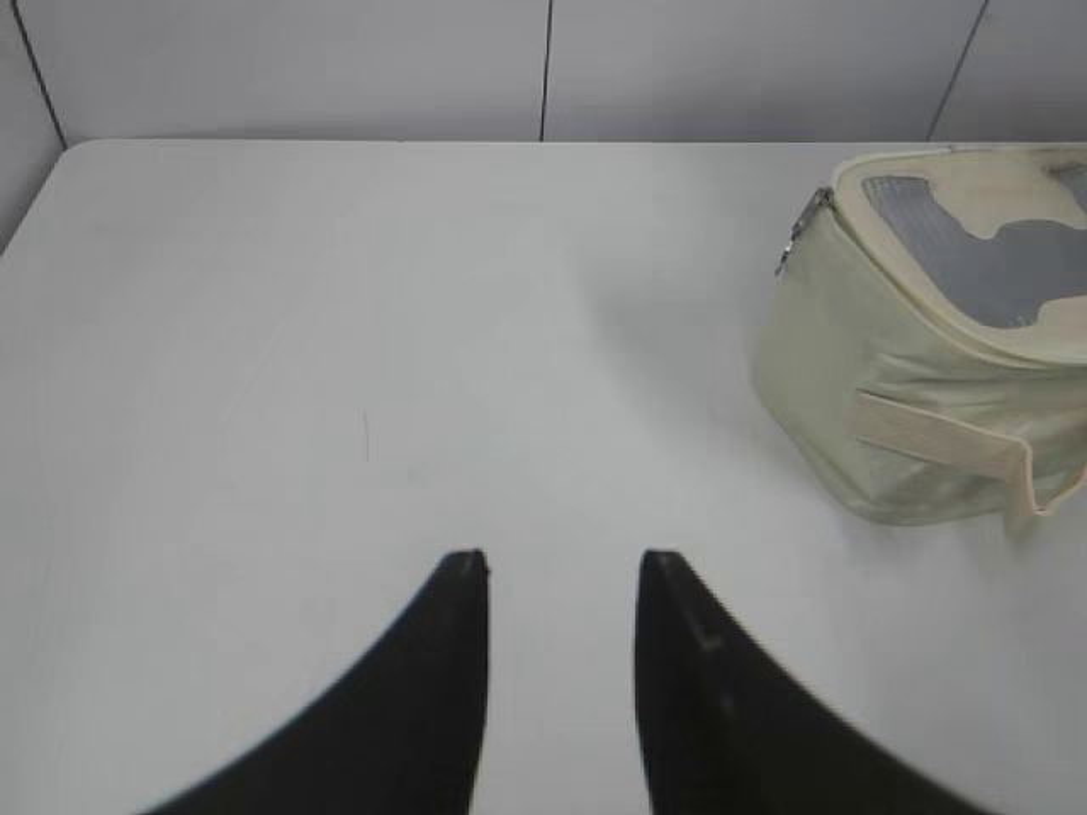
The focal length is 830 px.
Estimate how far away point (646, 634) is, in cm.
10.7
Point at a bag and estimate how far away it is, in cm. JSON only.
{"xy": [926, 374], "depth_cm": 36.8}
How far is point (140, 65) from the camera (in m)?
0.611
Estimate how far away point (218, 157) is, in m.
0.639
